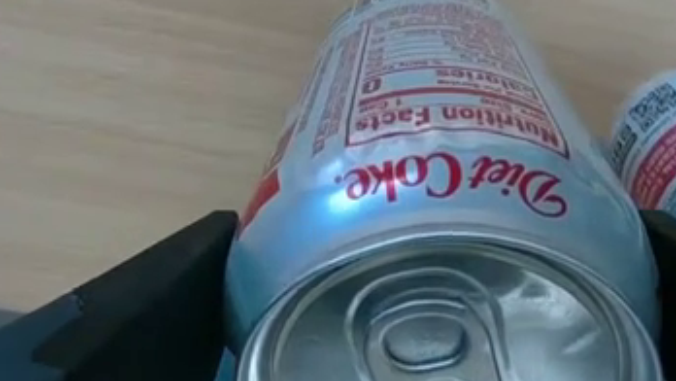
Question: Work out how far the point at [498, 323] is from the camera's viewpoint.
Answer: 80 millimetres

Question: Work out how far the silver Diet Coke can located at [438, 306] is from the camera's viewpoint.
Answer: 80 millimetres

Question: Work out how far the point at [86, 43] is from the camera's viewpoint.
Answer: 202 millimetres

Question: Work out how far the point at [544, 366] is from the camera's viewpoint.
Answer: 81 millimetres

